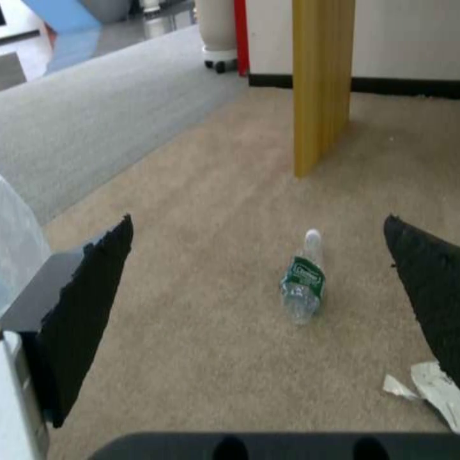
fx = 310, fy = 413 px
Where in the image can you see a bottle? (303, 288)
